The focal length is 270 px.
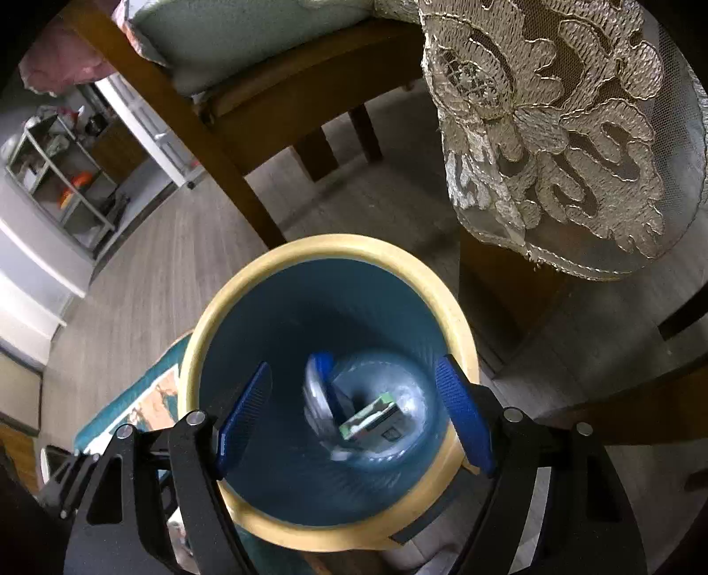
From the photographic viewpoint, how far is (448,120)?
4.42 inches

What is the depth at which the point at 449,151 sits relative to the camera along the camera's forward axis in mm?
136

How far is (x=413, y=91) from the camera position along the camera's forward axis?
927 mm

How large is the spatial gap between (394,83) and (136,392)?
1.646 ft

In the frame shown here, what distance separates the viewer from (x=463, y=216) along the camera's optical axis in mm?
175

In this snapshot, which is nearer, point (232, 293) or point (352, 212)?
point (232, 293)

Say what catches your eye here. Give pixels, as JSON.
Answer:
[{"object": "green-and-white box", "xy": [371, 422]}, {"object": "wipes pack", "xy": [319, 393]}]

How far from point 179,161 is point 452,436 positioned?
5.189 ft

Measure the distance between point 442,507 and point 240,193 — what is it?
1.023 feet

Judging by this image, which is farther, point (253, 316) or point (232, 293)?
point (253, 316)

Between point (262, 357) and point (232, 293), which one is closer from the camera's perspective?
point (232, 293)

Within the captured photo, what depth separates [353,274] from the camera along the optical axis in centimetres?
25.4

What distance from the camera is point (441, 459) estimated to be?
5.20 inches

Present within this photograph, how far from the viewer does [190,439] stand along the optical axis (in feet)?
0.199

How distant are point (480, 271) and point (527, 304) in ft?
0.171

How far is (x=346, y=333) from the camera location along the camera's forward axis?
0.355 metres

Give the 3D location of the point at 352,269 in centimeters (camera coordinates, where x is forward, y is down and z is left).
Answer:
(24.8, -2.1, 0.2)

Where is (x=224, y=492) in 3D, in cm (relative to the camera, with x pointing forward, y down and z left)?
(15.4, 16.0, 10.5)
